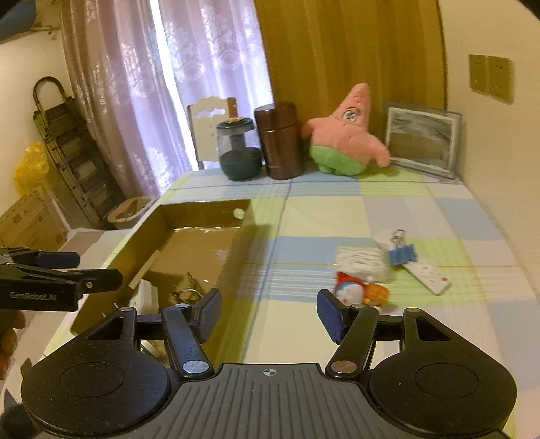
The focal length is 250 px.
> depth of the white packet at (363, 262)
I'd say 34.8cm.
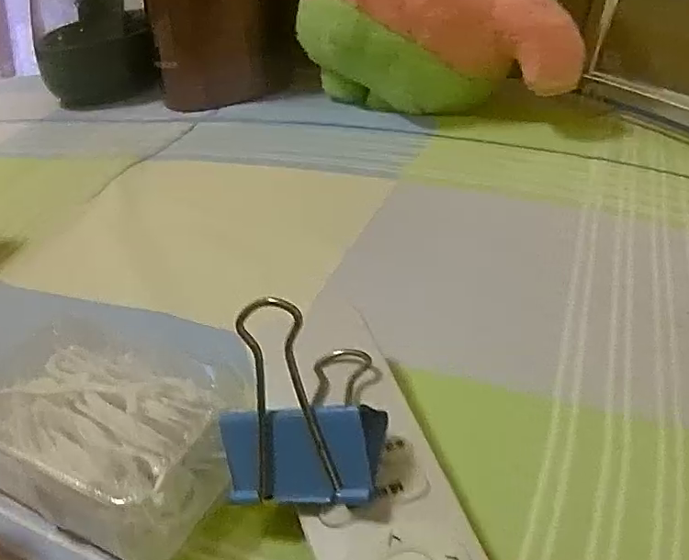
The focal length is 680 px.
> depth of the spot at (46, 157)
I'd say 46.5cm.
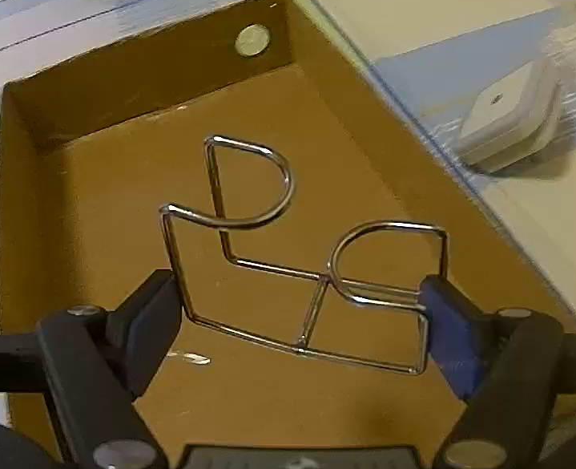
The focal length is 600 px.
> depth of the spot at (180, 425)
I'd say 27.2cm.
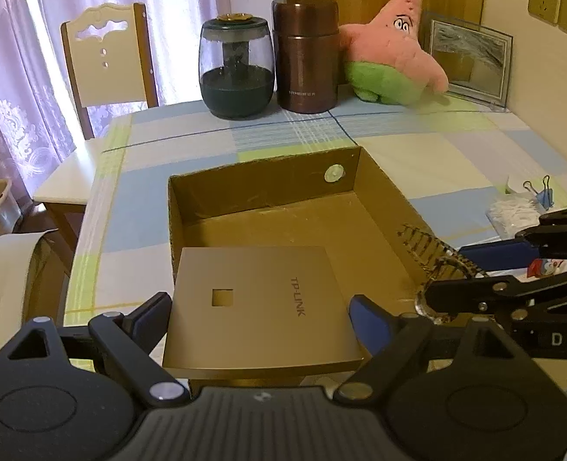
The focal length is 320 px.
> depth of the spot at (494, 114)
I'd say 55.6cm.
